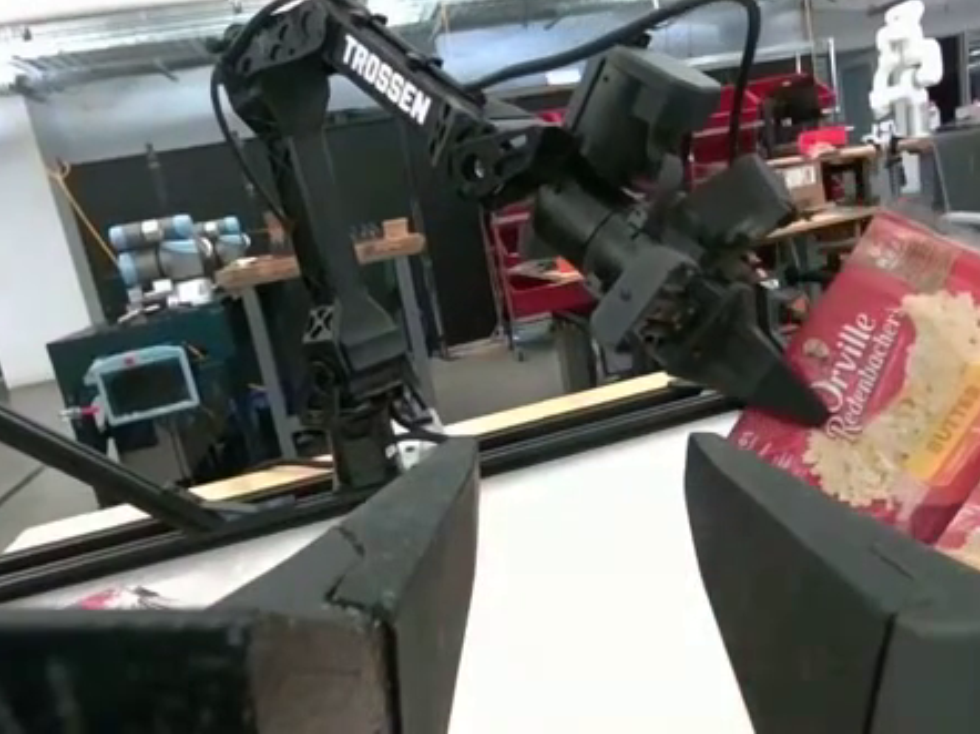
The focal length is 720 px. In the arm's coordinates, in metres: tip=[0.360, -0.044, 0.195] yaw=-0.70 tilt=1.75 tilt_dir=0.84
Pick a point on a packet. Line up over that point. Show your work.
Packet: at (943, 331)
Spot straight below the gripper: below the image
Error right in the image ≈ 0.181 m
Error up in the image ≈ 0.221 m
Image right, in the arm's axes = (cos(yaw), sin(yaw)) = (cos(-0.70), sin(-0.70)) = (0.765, -0.644)
Image up, in the arm's axes = (-sin(yaw), cos(yaw)) = (0.644, 0.765)
Move = error right · image right + error up · image up = 0.181 · (0.765, -0.644) + 0.221 · (0.644, 0.765) = (0.281, 0.053) m
New position = tip + move = (0.360, -0.044) + (0.281, 0.053) = (0.641, 0.009) m
Distance to move = √(0.281² + 0.053²) = 0.286 m
Already lined up (within 0.02 m)? 0.286 ≥ 0.02, so no
